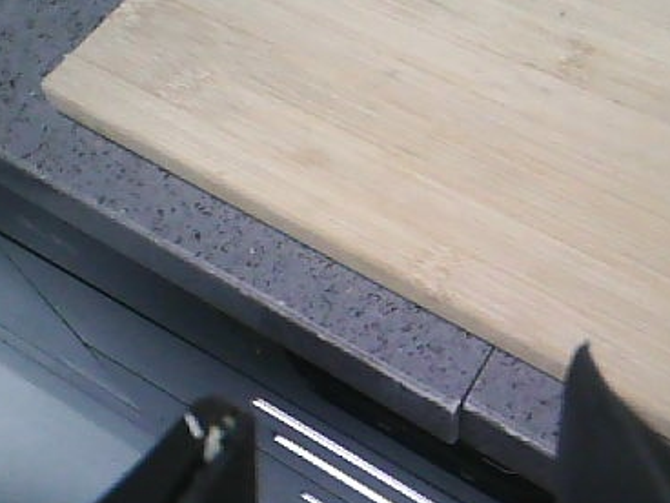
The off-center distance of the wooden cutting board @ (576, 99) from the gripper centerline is 3in to the right.
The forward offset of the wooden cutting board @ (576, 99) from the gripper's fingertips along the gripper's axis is 10in.
